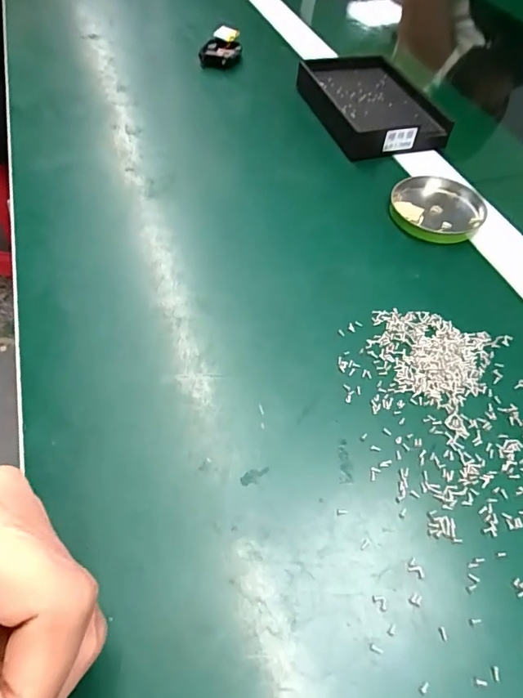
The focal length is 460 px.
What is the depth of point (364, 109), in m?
0.404
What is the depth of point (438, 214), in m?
0.330
